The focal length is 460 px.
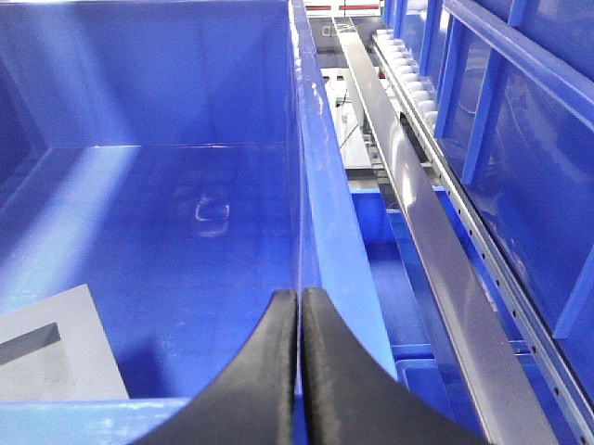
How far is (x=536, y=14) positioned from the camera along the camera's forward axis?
0.358 meters

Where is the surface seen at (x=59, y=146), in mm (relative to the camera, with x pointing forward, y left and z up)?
(549, 280, 73)

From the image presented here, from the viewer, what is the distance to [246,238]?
0.421 meters

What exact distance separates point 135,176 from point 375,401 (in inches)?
18.76

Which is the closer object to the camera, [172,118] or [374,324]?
[374,324]

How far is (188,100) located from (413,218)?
11.41 inches

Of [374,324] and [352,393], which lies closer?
[352,393]

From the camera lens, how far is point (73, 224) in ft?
1.433

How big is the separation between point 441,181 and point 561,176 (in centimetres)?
23.5

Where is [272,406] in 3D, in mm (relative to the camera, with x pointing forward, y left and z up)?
(68, 4, -29)

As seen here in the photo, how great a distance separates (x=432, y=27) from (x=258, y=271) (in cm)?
45.8

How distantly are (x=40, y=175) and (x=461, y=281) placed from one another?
44.3 centimetres

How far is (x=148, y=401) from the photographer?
121 millimetres

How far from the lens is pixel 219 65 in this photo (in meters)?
0.497

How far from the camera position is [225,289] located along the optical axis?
370mm

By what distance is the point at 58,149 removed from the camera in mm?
547

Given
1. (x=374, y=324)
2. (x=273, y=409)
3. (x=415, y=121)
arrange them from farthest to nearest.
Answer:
(x=415, y=121) → (x=374, y=324) → (x=273, y=409)

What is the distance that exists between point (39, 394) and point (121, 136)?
0.379 meters

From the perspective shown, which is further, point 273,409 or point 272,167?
point 272,167

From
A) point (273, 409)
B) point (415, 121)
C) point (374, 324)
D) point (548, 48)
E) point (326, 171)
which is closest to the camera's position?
point (273, 409)

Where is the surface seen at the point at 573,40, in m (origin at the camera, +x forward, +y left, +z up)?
(0.314, -0.187, 0.114)

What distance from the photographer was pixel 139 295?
1.200ft

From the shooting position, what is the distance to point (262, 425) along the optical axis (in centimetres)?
6.2
